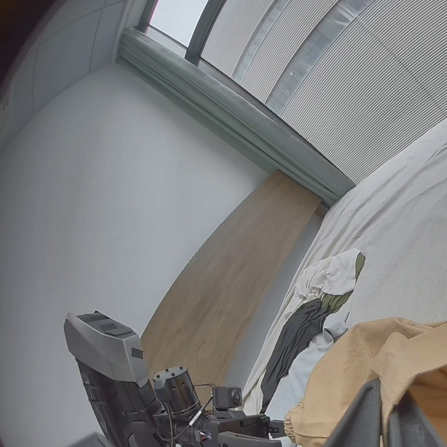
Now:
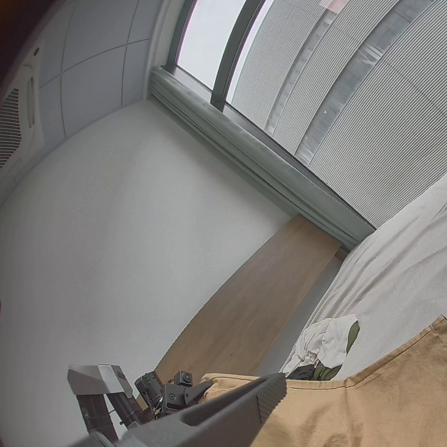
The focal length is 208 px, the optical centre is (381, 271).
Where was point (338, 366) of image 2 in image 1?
[349, 292]
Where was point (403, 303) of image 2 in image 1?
[411, 225]
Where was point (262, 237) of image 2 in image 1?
[242, 193]
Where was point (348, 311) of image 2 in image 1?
[347, 248]
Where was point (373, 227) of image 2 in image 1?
[354, 182]
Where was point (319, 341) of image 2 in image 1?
[323, 276]
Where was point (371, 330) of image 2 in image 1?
[380, 254]
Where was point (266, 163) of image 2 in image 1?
[246, 117]
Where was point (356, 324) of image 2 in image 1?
[361, 254]
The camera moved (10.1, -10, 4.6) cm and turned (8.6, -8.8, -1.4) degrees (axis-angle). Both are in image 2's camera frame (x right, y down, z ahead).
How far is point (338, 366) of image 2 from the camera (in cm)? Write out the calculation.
In image 1: (349, 292)
Lens distortion: too large to triangulate
Estimated depth ~ 47.5 cm
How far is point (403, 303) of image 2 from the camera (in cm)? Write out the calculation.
In image 1: (411, 225)
Lens distortion: small
With the camera's turn undone = (411, 225) rotated by (-8.6, 8.8, 1.4) degrees = (444, 257)
Shift in y = 257 - 303 = -46 px
Pixels from centre = 257 - 271 = -14 px
Depth = (focal length * move down - pixels from centre * move ahead) / shift = (208 * (-10) - (-14) * 4.6) / (-46) = (-2080 - (-64.4)) / (-46) = -2015.6 / (-46) = 43.8 cm
